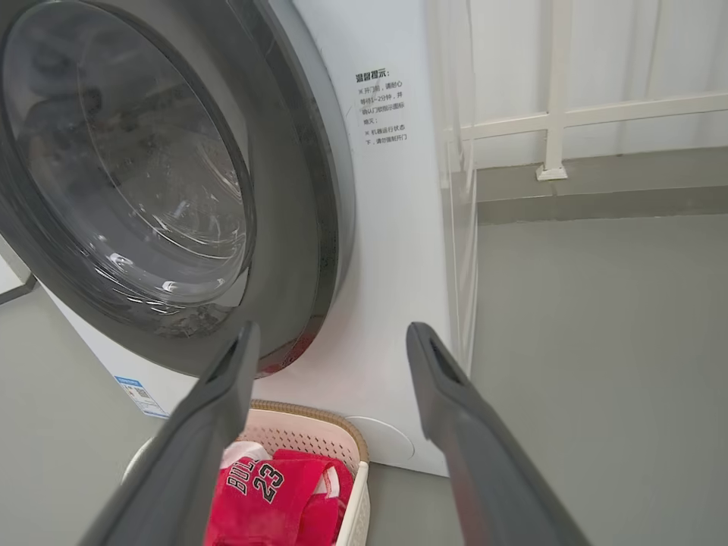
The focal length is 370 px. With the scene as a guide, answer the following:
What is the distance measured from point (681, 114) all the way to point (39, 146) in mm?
1396

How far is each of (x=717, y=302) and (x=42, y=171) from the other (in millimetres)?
1103

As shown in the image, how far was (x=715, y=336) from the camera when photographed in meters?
0.676

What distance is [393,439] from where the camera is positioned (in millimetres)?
483

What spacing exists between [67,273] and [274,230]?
35.4cm

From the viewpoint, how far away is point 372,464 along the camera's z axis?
560mm

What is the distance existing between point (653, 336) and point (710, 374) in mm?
103

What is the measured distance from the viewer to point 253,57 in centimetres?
23.2

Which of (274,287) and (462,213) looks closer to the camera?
(274,287)

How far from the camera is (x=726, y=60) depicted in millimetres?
1016

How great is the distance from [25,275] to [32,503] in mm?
1407

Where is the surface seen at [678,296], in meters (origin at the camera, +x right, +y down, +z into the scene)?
(0.604, 0.048, 0.774)

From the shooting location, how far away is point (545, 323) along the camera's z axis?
77.2 centimetres

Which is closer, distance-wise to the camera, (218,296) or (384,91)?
(384,91)

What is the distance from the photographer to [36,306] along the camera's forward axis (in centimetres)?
136.1

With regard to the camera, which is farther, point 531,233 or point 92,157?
point 531,233

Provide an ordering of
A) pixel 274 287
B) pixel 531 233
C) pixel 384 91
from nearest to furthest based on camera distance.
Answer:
pixel 384 91 < pixel 274 287 < pixel 531 233

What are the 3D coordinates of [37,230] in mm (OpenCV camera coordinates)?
(-415, -57, 431)

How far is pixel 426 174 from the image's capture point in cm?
28.5

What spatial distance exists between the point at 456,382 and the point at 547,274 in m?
0.911

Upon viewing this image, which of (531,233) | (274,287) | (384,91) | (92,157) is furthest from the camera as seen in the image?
(531,233)

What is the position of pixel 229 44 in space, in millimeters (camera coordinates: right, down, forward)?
(-83, -141, 232)

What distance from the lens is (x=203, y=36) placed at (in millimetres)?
235
